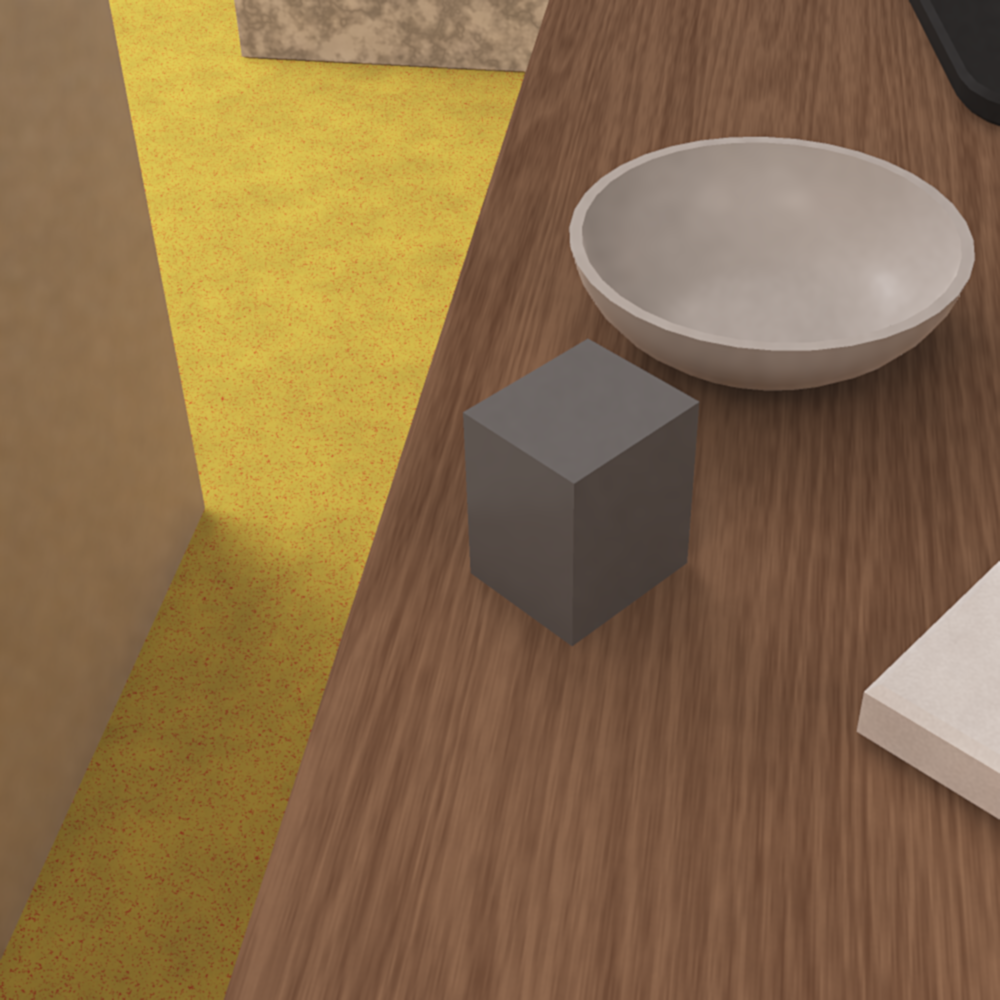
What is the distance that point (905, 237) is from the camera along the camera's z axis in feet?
1.333

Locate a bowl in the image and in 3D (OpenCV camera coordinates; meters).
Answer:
(770, 259), at (0.071, -0.063, 0.422)

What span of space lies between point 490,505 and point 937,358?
137mm

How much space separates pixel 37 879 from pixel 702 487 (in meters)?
0.809

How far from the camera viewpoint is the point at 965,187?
1.498 feet

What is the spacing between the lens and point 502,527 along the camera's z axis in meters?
0.322

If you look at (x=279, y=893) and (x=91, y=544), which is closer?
(x=279, y=893)

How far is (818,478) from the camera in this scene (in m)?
0.362

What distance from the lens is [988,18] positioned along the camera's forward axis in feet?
1.695

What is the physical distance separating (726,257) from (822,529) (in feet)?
0.336

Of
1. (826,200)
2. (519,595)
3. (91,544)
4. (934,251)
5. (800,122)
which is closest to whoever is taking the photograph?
(519,595)

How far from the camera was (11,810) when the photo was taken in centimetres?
99.7

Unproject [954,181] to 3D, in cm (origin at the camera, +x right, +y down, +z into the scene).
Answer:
(13.0, -9.1, 45.9)

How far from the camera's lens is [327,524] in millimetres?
1303

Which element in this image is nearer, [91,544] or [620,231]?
[620,231]

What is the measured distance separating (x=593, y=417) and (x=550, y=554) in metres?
0.028

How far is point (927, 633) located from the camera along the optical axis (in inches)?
12.03

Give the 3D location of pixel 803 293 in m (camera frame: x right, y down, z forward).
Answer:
(0.078, -0.053, 0.411)
